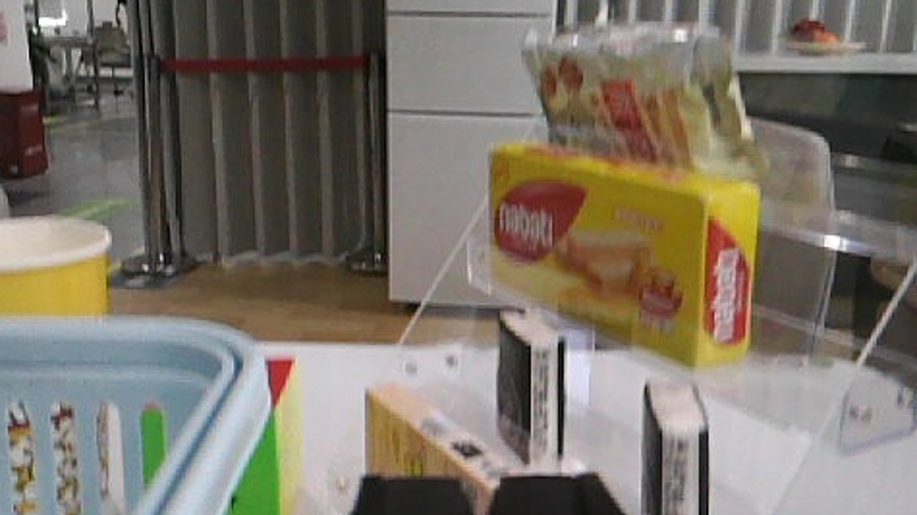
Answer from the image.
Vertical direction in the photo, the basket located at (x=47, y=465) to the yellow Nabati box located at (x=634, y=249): up.
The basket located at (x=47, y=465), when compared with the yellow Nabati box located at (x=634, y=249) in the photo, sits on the left.
